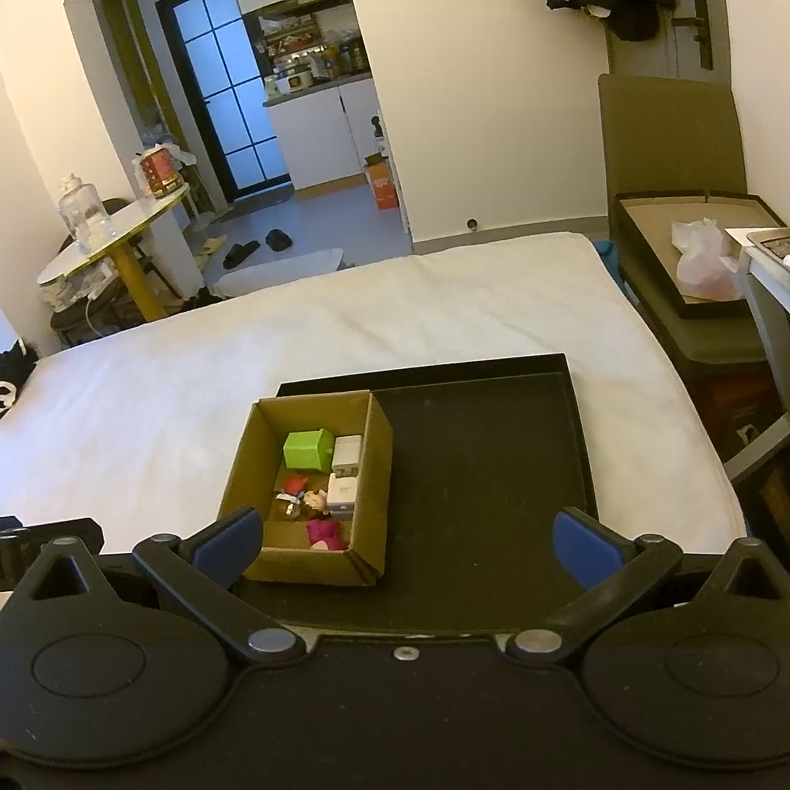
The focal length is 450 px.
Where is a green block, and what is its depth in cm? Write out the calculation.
Pixel: (307, 450)
Opposite edges: (282, 447), (333, 451)
Size in the image = sqrt((333 - 282)**2 + (451 - 447)**2) = 51 px
True size ~ 6.1 cm
Depth = focal length * true size / size in the image = 450 * 6.1 / 51 = 53.8 cm
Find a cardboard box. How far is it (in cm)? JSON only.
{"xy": [376, 462], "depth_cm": 47.7}
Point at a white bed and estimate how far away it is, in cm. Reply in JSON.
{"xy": [151, 389], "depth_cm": 80.2}
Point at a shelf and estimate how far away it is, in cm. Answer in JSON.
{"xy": [776, 285], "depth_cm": 32.0}
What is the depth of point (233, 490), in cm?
46.6
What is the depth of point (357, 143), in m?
2.513
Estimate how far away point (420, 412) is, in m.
0.602
